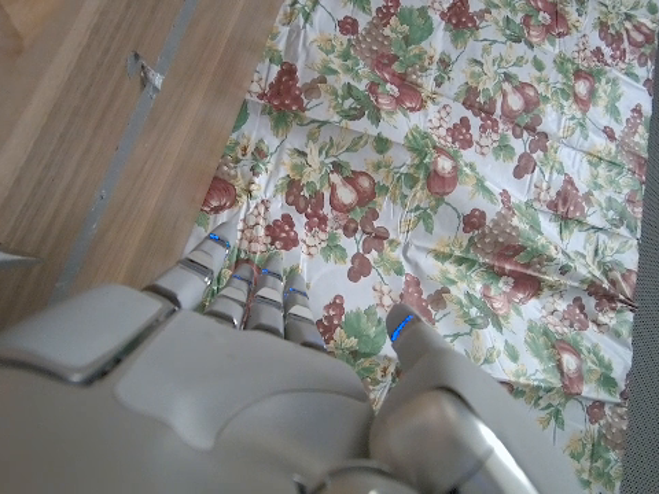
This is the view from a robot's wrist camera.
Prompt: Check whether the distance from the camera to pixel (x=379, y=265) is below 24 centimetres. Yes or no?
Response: no

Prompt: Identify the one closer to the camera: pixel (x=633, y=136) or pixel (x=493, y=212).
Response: Pixel (x=493, y=212), it seems.

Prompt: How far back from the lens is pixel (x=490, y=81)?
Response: Estimated at 65.0 centimetres.

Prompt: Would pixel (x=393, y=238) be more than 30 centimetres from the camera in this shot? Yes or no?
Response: yes

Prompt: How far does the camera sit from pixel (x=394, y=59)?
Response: Estimated at 61.4 centimetres.

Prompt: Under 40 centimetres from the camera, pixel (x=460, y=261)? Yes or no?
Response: no

